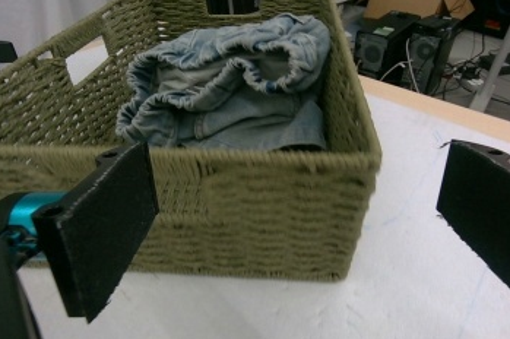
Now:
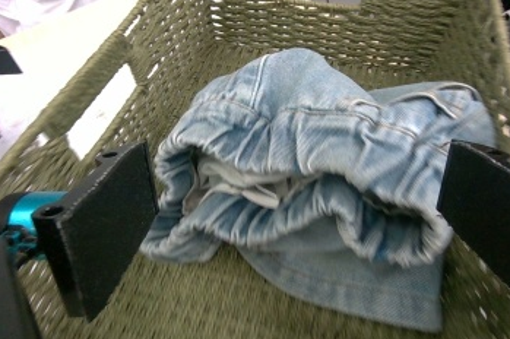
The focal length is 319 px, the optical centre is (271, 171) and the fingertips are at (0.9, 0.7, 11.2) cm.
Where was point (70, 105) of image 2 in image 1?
[69, 41]
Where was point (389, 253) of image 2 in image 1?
[274, 82]
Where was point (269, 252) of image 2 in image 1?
[210, 135]
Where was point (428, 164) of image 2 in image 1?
[290, 38]
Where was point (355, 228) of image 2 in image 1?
[253, 73]
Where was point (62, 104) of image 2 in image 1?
[63, 37]
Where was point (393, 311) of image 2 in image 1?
[292, 138]
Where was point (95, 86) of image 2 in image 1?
[83, 38]
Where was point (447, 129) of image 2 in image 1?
[302, 30]
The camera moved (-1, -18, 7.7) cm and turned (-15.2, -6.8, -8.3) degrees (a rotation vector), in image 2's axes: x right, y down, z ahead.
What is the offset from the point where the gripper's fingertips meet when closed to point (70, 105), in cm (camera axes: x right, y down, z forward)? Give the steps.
Match in image 1: (69, 41)
Lens distortion: small
Corrected for the turn = (69, 41) rotated by (15.2, 6.8, 8.3) degrees = (119, -89)
Disparity in y = -89 - 105 = -194 px
Pixels from centre = -89 - 171 = -260 px
Depth = (focal length * move down - pixels from centre * move ahead) / disparity = (319 * (-18) - (-260) * 7.7) / (-194) = (-5742 - (-2002)) / (-194) = -3740 / (-194) = 19.3 cm
Right of the camera = (x - centre x) * depth / focal length = (70 - 271) * 19.3 / 319 = -12.2 cm
Down from the camera = (y - centre y) * depth / focal length = (105 - 171) * 19.3 / 319 = -4.0 cm
Offset = (right, down, depth) - fingertips = (-12.2, -4.0, 19.3) - (0.9, 0.7, 11.2) = (-13.1, -4.7, 8.1) cm
Between the fingers? no
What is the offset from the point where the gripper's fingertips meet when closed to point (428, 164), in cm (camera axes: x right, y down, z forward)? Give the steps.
Match in image 1: (290, 38)
Lens distortion: small
Corrected for the turn = (290, 38) rotated by (15.2, 6.8, 8.3) degrees = (365, -72)
Disparity in y = -72 - 164 = -236 px
Pixels from centre = -72 - 171 = -243 px
Depth = (focal length * move down - pixels from centre * move ahead) / disparity = (319 * (-18) - (-243) * 7.7) / (-236) = (-5742 - (-1871.1)) / (-236) = -3870.9 / (-236) = 16.4 cm
Right of the camera = (x - centre x) * depth / focal length = (428 - 271) * 16.4 / 319 = 8.1 cm
Down from the camera = (y - centre y) * depth / focal length = (164 - 171) * 16.4 / 319 = -0.4 cm
Offset = (right, down, depth) - fingertips = (8.1, -0.4, 16.4) - (0.9, 0.7, 11.2) = (7.2, -1.1, 5.2) cm
Between the fingers? no
